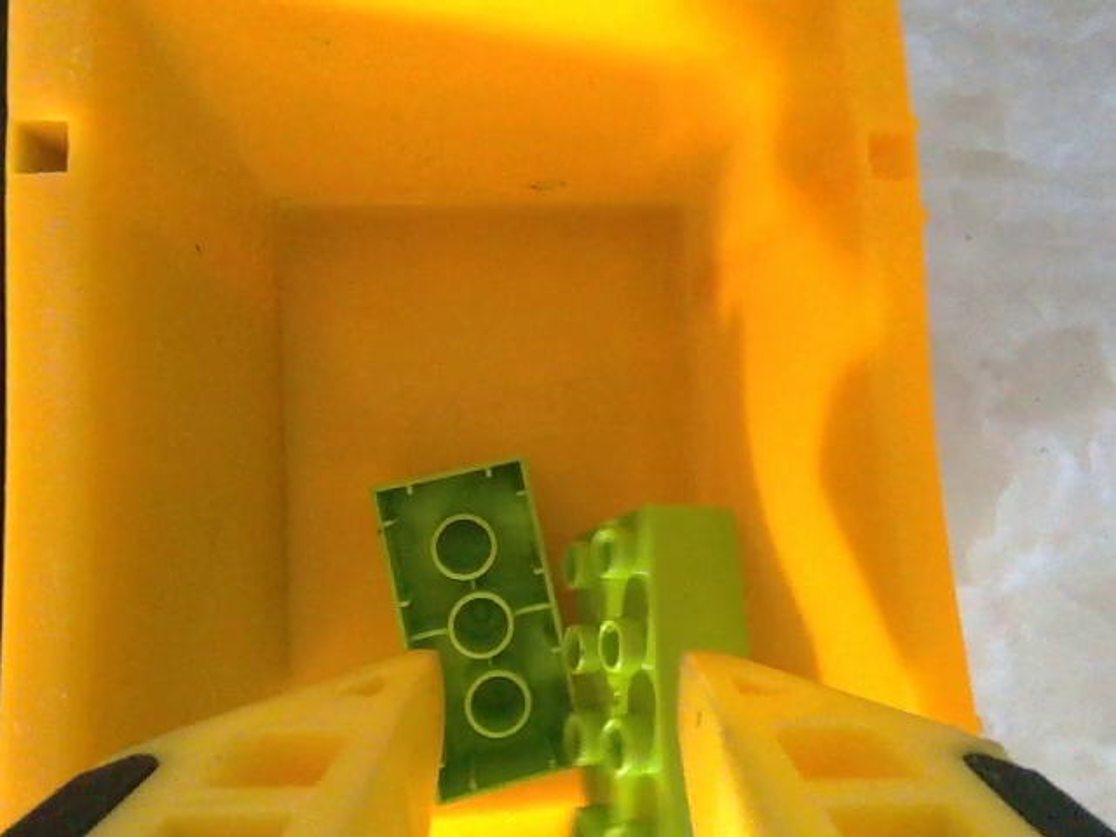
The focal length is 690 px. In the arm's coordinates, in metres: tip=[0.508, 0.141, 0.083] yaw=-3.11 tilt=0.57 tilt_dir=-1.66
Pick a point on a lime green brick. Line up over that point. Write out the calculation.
Lime green brick: at (462, 544)
Where the gripper would land: (543, 626)
Error right in the picture ~ -0.016 m
Error up in the picture ~ 0.017 m
Picture right, in the arm's axes = (cos(yaw), sin(yaw)) = (cos(-3.11), sin(-3.11)) = (-1.000, -0.032)
Picture up, in the arm's axes = (-sin(yaw), cos(yaw)) = (0.032, -1.000)
Move = error right * picture right + error up * picture up = -0.016 * (-1.000, -0.032) + 0.017 * (0.032, -1.000) = (0.017, -0.016) m
New position = tip + move = (0.508, 0.141) + (0.017, -0.016) = (0.525, 0.125) m
Distance to move = sqrt(0.017**2 + (-0.016)**2) = 0.023 m
Lined up already (within 0.02 m)? 0.023 >= 0.02, so no
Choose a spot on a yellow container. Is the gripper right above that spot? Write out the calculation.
Yellow container: at (339, 248)
Where the gripper would land: (543, 626)
Error right in the picture ~ -0.047 m
Error up in the picture ~ 0.086 m
Picture right, in the arm's axes = (cos(yaw), sin(yaw)) = (cos(-3.11), sin(-3.11)) = (-1.000, -0.032)
Picture up, in the arm's axes = (-sin(yaw), cos(yaw)) = (0.032, -1.000)
Move = error right * picture right + error up * picture up = -0.047 * (-1.000, -0.032) + 0.086 * (0.032, -1.000) = (0.050, -0.084) m
New position = tip + move = (0.508, 0.141) + (0.050, -0.084) = (0.558, 0.057) m
Distance to move = sqrt(0.050**2 + (-0.084)**2) = 0.098 m
Lined up (within 0.02 m)? 0.098 >= 0.02, so no
